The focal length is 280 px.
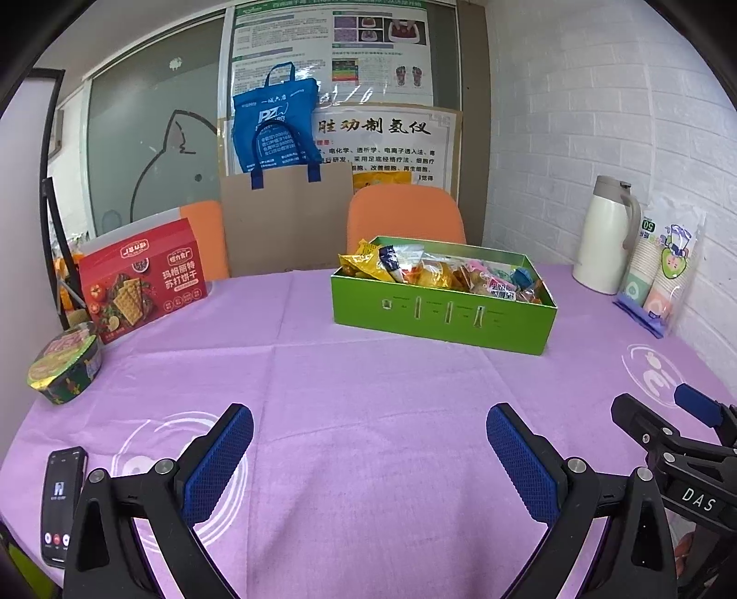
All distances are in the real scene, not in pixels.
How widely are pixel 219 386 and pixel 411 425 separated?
0.664 ft

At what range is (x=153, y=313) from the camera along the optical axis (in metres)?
0.386

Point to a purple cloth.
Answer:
(368, 368)

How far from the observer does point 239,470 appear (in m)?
0.190

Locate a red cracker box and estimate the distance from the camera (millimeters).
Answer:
[142, 276], 353 millimeters

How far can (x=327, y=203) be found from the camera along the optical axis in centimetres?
81.8

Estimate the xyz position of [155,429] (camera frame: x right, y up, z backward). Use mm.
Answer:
(-215, -105, -211)

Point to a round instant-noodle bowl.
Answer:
(64,363)

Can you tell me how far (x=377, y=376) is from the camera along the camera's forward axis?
0.957 feet

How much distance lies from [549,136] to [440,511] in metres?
0.986

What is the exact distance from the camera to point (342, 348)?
0.332m

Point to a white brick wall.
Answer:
(575, 115)

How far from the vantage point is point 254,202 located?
0.763 m

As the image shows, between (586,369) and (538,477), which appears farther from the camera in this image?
(586,369)

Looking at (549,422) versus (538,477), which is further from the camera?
(549,422)

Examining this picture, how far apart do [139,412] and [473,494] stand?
13.24 inches

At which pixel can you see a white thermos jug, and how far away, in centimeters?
(604, 235), 42.7 centimeters

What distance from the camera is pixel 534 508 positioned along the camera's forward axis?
62 millimetres

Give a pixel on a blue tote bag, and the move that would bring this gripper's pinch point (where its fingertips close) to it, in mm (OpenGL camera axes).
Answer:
[272,124], offset (-323, 697, -598)

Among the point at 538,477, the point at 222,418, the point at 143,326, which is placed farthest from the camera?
the point at 143,326

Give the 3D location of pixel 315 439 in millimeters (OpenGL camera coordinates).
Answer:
(-46, -97, -223)

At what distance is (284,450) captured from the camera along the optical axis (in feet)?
0.693

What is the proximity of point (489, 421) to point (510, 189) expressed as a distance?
1079 millimetres
